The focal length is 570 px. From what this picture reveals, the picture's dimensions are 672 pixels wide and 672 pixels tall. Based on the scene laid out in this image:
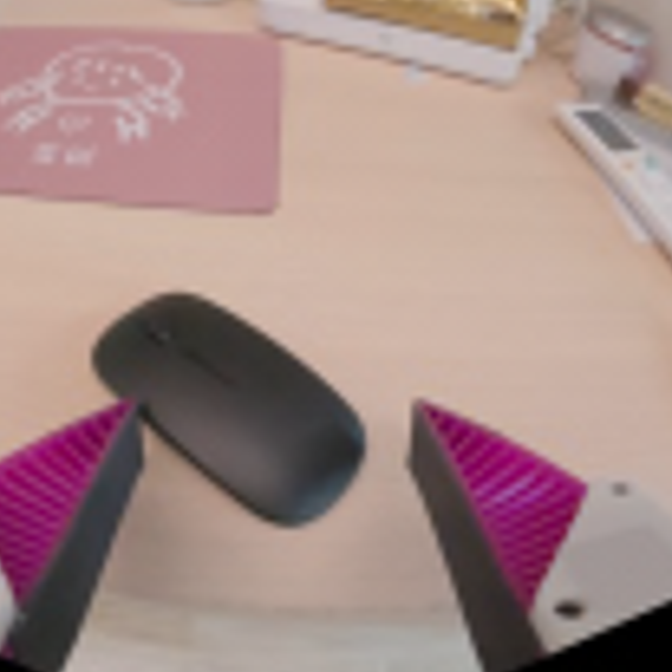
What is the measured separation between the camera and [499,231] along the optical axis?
0.312 meters

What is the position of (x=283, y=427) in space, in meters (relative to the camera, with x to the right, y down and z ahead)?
(-0.018, 0.033, 0.202)

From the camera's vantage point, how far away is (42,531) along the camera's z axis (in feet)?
0.321

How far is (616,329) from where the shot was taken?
281mm

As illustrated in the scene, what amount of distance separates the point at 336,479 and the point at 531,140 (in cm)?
29.1

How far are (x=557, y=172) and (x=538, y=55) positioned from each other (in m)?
0.194

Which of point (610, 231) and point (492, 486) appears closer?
point (492, 486)

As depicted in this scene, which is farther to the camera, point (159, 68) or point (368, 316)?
point (159, 68)

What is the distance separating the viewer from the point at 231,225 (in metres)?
0.283

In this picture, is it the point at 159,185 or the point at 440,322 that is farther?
the point at 159,185

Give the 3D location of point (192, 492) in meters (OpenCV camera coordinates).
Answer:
(-0.051, 0.060, 0.202)

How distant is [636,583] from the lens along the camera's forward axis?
7.9 cm

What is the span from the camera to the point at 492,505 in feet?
0.385

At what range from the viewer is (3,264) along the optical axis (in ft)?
0.797

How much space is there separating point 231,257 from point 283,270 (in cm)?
2.6

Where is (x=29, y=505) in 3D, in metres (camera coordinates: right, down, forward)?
(-0.062, 0.039, 0.104)

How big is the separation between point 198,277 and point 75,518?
17.2 centimetres

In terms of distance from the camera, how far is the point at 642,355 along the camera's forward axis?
0.273 m

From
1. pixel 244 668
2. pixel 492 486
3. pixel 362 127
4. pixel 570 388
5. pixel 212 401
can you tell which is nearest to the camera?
pixel 492 486

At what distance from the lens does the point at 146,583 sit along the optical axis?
179mm

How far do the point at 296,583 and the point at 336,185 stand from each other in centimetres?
21.3

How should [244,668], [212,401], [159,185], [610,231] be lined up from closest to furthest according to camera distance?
[212,401], [159,185], [610,231], [244,668]

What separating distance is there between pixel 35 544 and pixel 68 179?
24.5 centimetres
